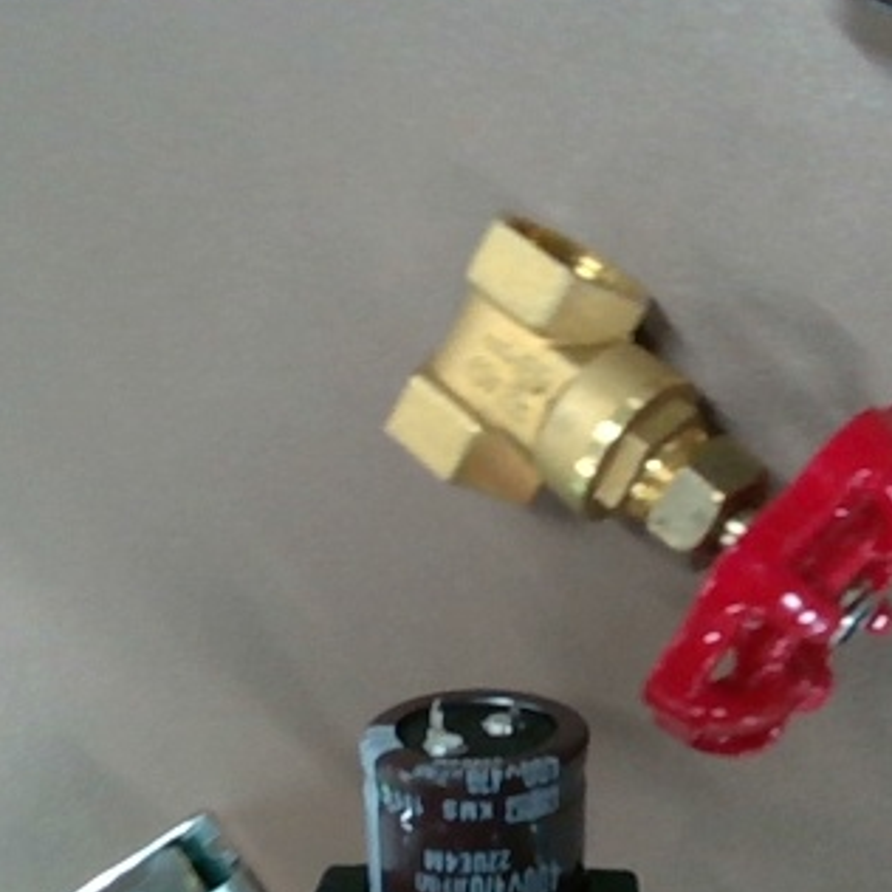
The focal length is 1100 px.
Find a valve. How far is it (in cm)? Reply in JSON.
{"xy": [676, 517], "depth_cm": 13.9}
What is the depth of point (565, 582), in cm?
17.6
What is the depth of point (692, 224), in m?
0.16
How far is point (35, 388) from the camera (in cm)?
19.9
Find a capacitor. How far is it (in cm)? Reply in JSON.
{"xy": [472, 887], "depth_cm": 13.8}
